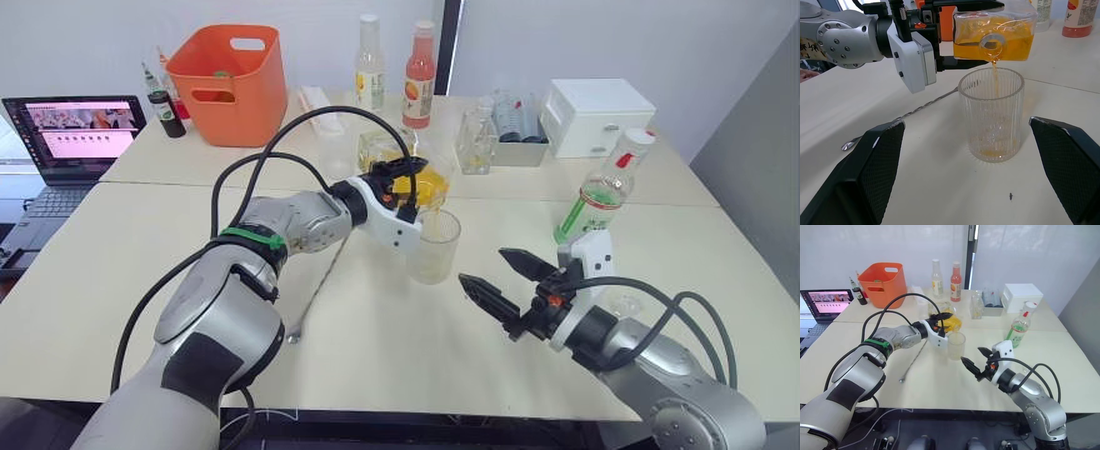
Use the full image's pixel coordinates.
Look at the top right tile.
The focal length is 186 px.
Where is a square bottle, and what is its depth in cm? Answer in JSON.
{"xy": [994, 32], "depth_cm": 18.5}
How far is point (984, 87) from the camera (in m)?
0.217
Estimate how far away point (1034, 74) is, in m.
0.358
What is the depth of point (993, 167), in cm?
21.4
